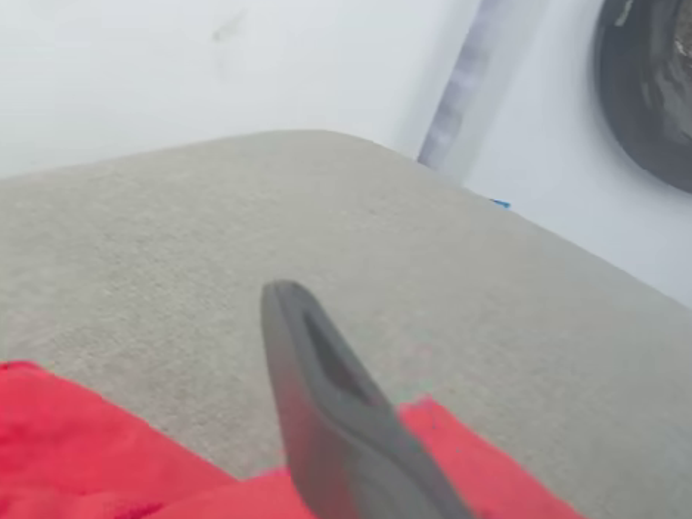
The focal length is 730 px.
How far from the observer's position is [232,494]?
20.4 cm

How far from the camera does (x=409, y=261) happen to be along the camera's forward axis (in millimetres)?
450

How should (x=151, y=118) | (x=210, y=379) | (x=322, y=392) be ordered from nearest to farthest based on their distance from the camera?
1. (x=322, y=392)
2. (x=210, y=379)
3. (x=151, y=118)

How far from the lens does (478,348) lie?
394 mm

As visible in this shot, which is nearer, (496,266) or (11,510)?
(11,510)

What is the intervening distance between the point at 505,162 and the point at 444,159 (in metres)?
0.114

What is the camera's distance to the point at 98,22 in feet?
1.948

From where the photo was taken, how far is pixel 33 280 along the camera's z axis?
312 millimetres

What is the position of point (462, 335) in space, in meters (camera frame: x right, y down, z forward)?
(0.057, 0.039, 0.399)

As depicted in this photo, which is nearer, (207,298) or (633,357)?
(207,298)

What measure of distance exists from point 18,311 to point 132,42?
41.4cm

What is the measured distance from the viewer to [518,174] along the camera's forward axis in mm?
1064

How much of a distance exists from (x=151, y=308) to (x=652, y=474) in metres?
0.235

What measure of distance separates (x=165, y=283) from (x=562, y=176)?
2.704 ft

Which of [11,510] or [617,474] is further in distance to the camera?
[617,474]

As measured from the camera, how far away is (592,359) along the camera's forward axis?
0.429m

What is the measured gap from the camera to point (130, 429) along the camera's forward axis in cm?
23.7

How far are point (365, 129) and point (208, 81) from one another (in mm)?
307

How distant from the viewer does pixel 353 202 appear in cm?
50.2

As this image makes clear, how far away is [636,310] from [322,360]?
445mm

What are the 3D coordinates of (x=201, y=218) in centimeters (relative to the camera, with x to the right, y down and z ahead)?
(-8.3, -2.4, 41.4)

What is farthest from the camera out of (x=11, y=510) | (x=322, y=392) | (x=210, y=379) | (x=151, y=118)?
(x=151, y=118)

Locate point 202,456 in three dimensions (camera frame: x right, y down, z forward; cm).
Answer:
(-5.1, 7.2, 25.7)
